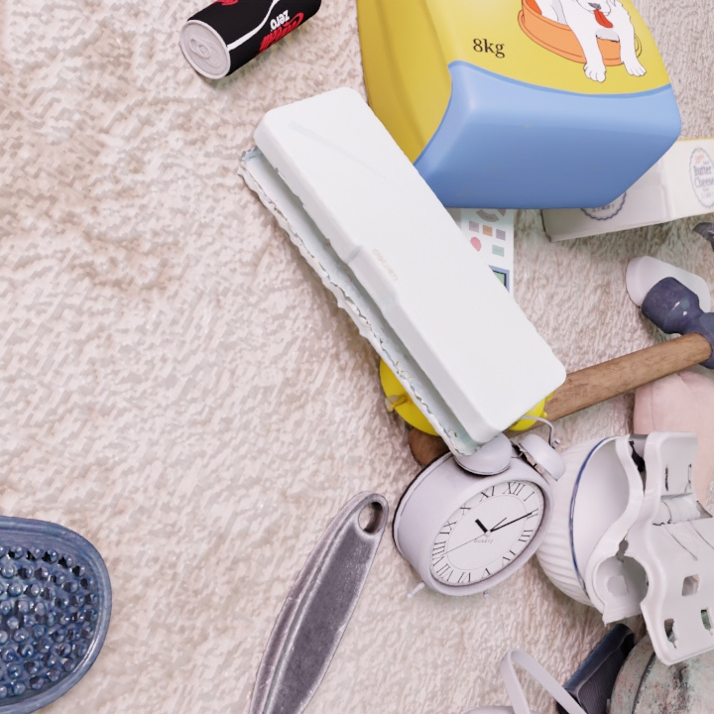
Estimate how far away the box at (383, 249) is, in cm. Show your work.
Edges: (278, 106), (516, 421)
True size across the view: about 20.5 cm
Size in pixels = sqrt((516 - 278)^2 + (421 - 106)^2) = 395 px
Focal length: about 910 px
Depth = focal length * true size / size in pixels = 910 * 20.5 / 395 = 47.2 cm
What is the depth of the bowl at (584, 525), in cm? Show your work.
Edges: (619, 436), (575, 601)
True size across the view: about 12.0 cm
Size in pixels = sqrt((619 - 575)^2 + (601 - 436)^2) = 171 px
Depth = focal length * true size / size in pixels = 910 * 12.0 / 171 = 63.9 cm
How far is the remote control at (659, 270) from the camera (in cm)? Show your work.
Edges: (625, 279), (708, 287)
True size across the view: about 7.4 cm
Size in pixels = sqrt((708 - 625)^2 + (287 - 279)^2) = 83 px
Depth = focal length * true size / size in pixels = 910 * 7.4 / 83 = 81.1 cm
